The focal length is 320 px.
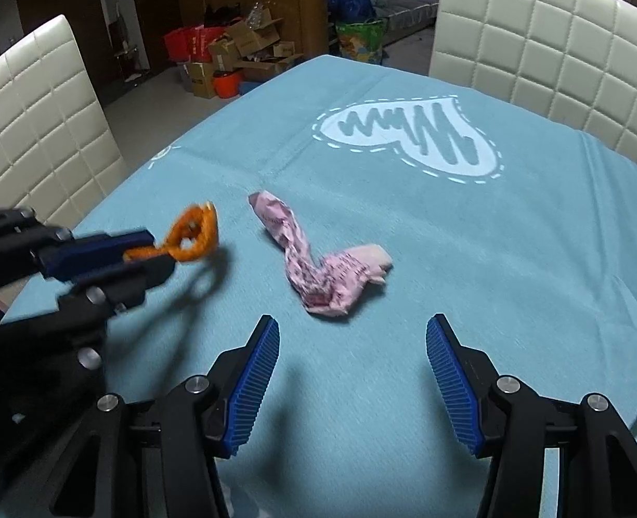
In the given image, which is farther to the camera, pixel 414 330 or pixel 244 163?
pixel 244 163

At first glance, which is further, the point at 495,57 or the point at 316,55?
the point at 316,55

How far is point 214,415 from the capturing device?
2.78 inches

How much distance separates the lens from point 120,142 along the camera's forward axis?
1924 mm

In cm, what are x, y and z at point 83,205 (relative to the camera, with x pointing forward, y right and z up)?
(49.2, -45.7, 9.6)

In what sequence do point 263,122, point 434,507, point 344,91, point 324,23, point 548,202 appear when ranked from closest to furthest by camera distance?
point 434,507, point 548,202, point 263,122, point 344,91, point 324,23

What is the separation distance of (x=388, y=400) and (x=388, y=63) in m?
2.759

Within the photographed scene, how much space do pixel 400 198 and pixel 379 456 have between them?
158 millimetres

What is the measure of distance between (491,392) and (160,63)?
3.922 meters

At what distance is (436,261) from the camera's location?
0.176 meters

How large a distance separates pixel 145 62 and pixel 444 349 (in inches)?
157.04

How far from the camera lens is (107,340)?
160 mm

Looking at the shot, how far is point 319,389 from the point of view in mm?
139

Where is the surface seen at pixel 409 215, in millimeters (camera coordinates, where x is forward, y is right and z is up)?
(198, 58, 28)

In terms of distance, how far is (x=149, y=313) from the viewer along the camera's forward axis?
16.9cm

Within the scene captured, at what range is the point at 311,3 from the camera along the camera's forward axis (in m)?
1.545

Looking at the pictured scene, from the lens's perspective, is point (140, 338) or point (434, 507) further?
point (140, 338)

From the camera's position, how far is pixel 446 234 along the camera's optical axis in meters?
0.186

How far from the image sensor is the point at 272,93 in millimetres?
326

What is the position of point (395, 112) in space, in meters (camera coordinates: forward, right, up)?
(0.281, 0.073, 0.142)

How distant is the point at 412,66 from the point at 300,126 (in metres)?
2.569

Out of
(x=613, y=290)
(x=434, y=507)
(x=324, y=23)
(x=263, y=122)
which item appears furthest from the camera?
(x=324, y=23)

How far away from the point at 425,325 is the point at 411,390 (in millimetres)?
35
